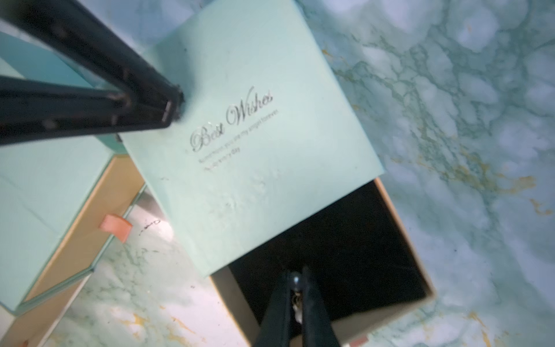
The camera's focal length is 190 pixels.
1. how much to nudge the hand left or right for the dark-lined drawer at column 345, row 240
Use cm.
2.6 cm to the right
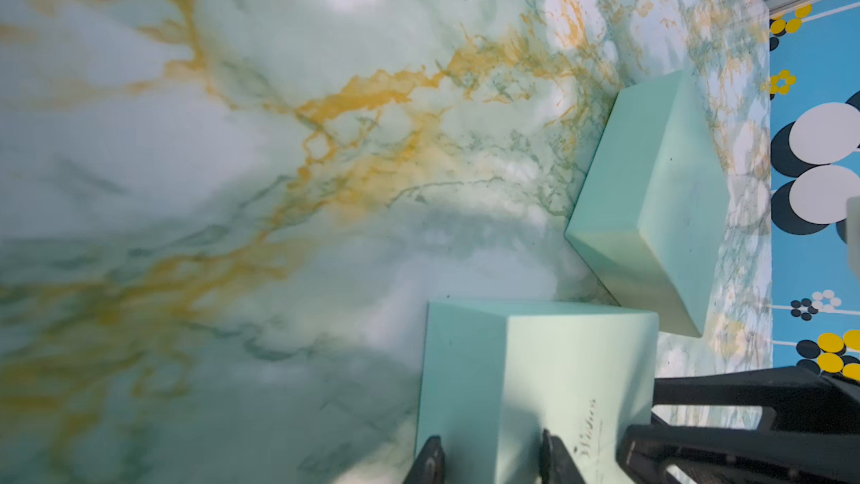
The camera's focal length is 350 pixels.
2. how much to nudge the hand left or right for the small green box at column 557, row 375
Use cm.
2.2 cm to the right
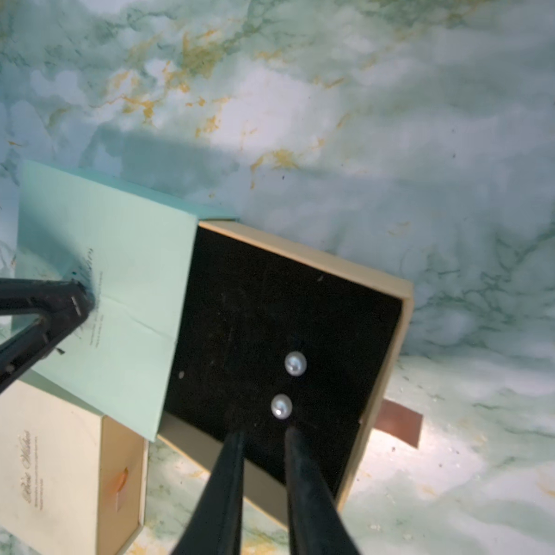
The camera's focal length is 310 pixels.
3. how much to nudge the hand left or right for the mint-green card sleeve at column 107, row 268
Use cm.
6.3 cm to the left
